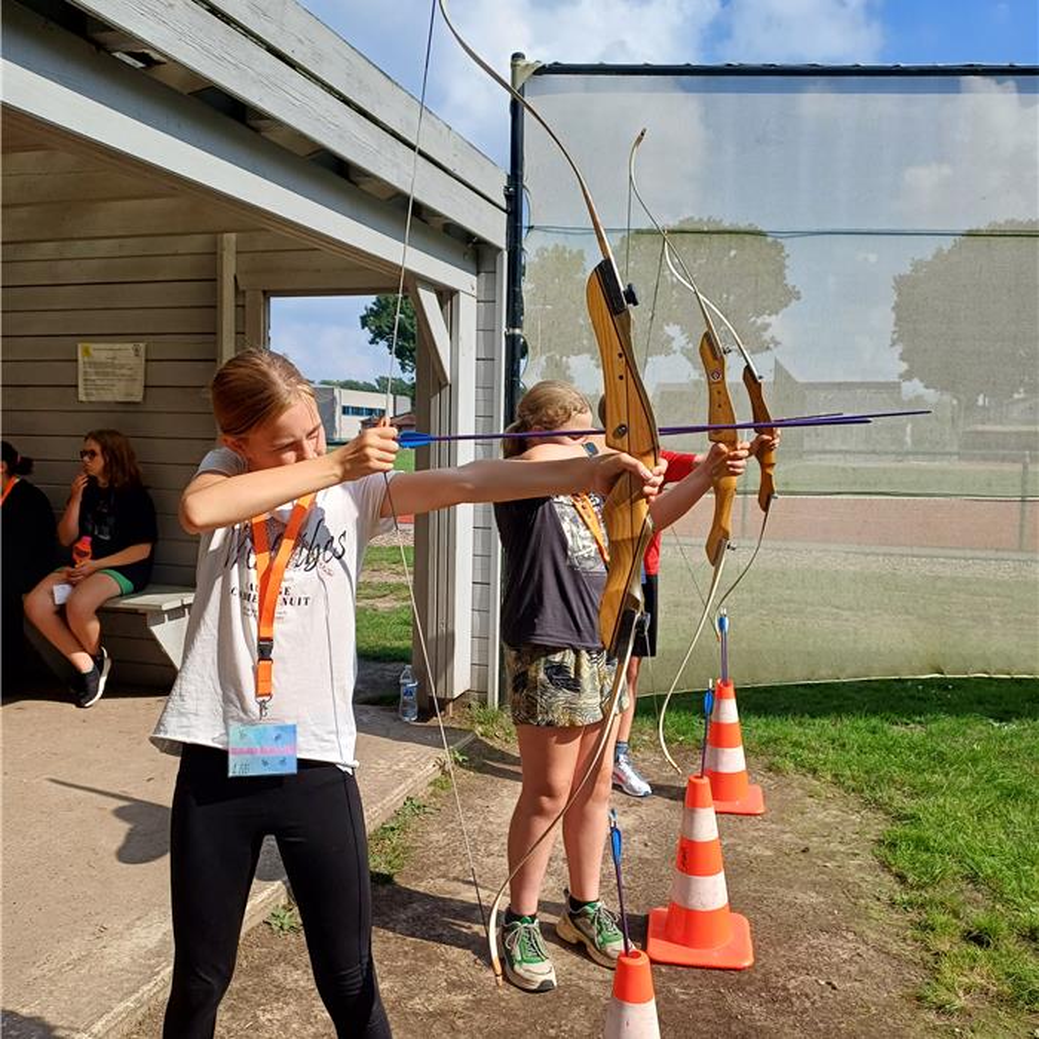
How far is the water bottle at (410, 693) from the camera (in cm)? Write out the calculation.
Edges: (408, 664), (408, 722)
Actual size across the line of sight ≈ 27.8 cm
Size in pixels = 722 - 664 = 58 px
Focal length ≈ 950 px
Distance = focal length * actual size / size in pixels = 950 * 27.8 / 58 = 455.3 cm
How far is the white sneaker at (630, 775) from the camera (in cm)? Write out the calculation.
Edges: (617, 756), (647, 797)
Actual size across the line of sight ≈ 20.4 cm
Size in pixels = sqrt((647 - 617)^2 + (797 - 756)^2) = 51 px
Distance = focal length * actual size / size in pixels = 950 * 20.4 / 51 = 380.0 cm
